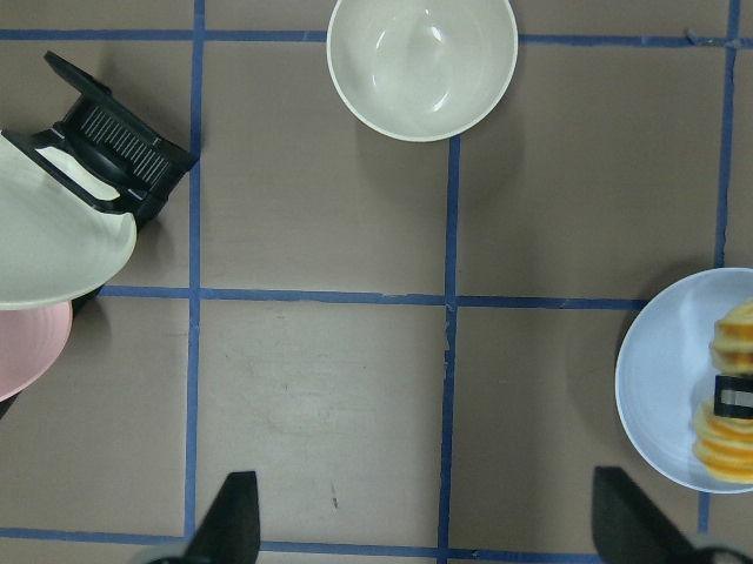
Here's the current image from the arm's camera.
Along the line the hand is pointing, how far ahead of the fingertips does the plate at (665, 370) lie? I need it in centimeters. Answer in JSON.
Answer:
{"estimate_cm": 33.8}
